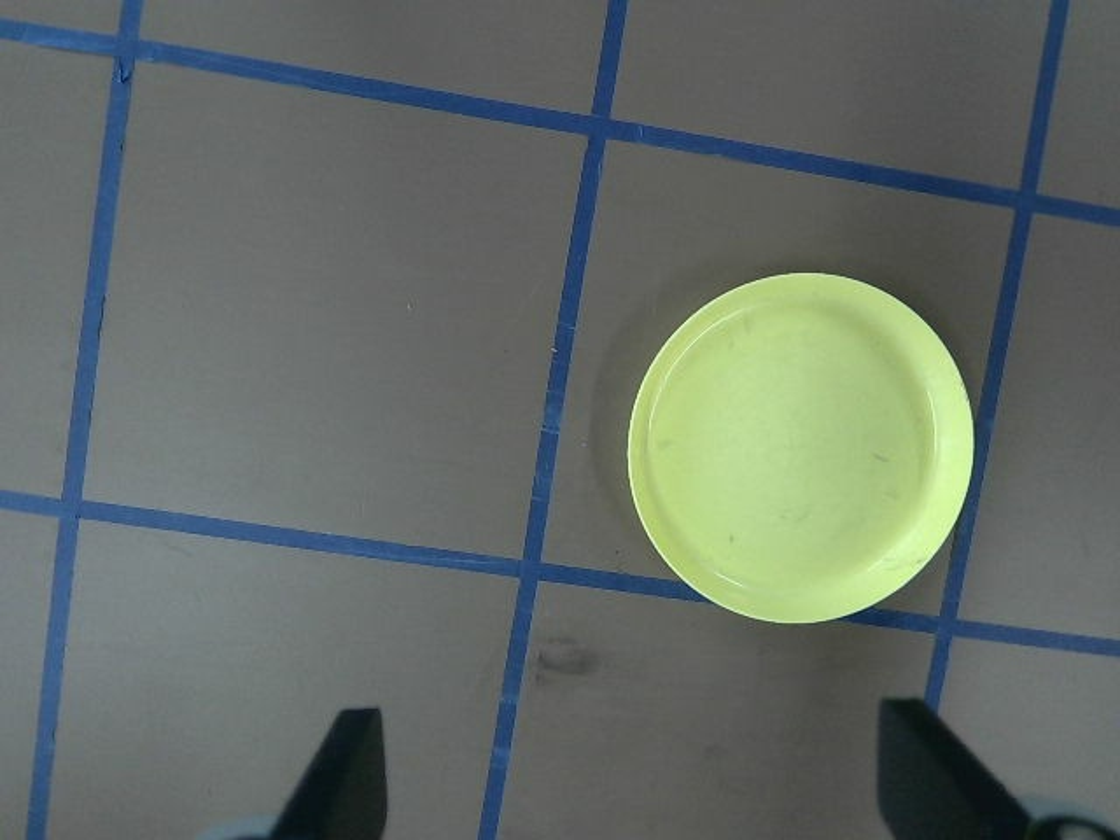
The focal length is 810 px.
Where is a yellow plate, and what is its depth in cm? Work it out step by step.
Position in the image: (798, 450)
Edges: (800, 273), (800, 622)
Span in the image = 622 - 273 = 349 px
Physical span ≈ 18.5 cm
Depth = focal length * physical span / span in the image = 810 * 18.5 / 349 = 42.9 cm
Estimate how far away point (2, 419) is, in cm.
41.7
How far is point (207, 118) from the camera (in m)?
0.41
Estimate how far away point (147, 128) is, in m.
0.41
